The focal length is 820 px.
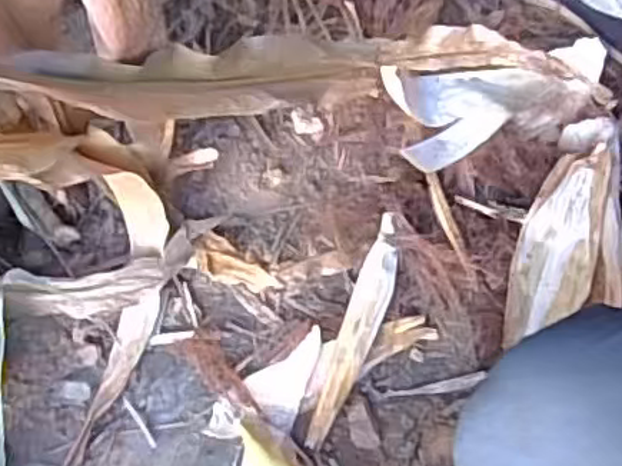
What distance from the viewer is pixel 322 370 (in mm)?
783

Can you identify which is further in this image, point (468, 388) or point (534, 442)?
point (468, 388)

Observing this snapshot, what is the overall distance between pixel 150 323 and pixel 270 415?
0.144m

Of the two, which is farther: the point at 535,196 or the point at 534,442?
the point at 535,196

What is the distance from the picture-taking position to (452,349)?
79.4 cm

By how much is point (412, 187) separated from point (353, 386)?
194 mm

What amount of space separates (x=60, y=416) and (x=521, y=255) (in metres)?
0.467

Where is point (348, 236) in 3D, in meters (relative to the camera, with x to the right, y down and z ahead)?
(0.039, 0.006, 0.819)

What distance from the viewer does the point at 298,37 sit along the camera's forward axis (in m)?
0.671

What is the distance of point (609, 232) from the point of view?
755 mm

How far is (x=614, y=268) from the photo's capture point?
75.4cm

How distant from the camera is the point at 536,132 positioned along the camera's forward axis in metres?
0.838

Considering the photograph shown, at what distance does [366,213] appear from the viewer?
816 millimetres

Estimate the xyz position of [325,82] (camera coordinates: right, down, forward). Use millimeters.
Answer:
(14, -119, 688)

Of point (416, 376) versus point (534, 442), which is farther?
point (416, 376)

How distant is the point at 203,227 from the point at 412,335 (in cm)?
22.1

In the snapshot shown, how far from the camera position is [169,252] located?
755mm

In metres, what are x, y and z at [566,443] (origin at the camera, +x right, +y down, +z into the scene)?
(0.103, 0.084, 0.316)

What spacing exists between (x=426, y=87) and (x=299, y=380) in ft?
1.016

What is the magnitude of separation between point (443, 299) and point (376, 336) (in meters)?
0.078

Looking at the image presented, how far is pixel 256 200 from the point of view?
80.3cm
